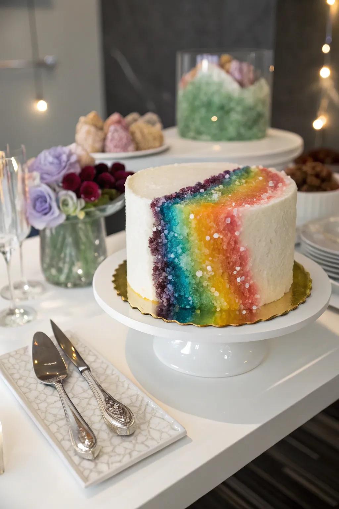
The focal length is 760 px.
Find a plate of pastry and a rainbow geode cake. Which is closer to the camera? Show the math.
Plate of pastry: pixel (121, 135), depth ≈ 157.5 cm
Rainbow geode cake: pixel (211, 236), depth ≈ 94.5 cm
Compare the depths: 94.5 < 157.5
Closer: rainbow geode cake
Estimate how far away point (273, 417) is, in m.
0.93
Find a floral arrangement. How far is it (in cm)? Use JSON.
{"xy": [70, 185], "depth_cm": 116.6}
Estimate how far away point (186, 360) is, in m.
1.01
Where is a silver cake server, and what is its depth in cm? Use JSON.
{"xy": [55, 377], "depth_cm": 97.2}
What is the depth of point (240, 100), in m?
1.72
